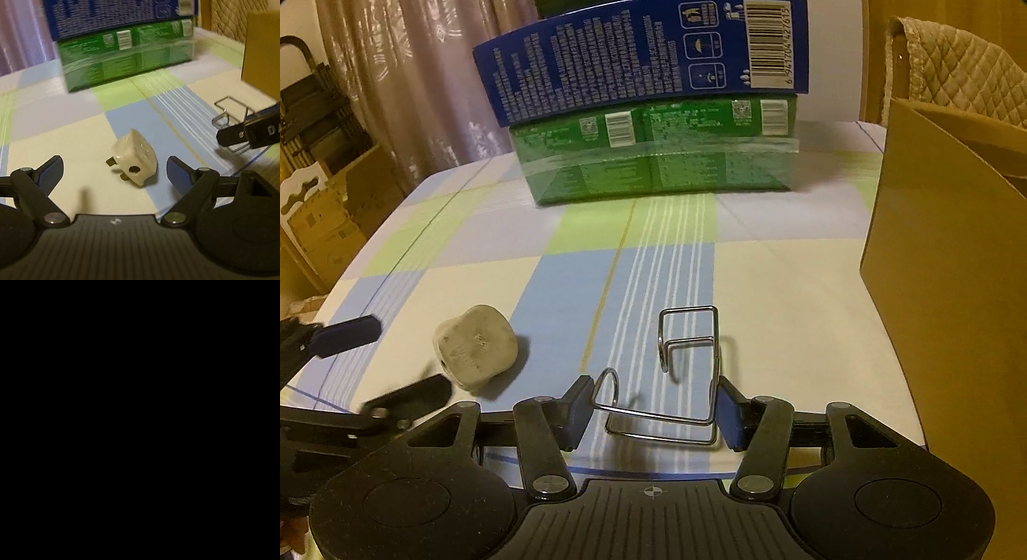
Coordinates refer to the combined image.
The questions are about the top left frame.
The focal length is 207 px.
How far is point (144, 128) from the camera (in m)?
0.258
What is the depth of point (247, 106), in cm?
26.4
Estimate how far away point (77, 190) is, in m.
0.195
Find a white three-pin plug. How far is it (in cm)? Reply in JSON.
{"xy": [135, 160], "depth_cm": 17.0}
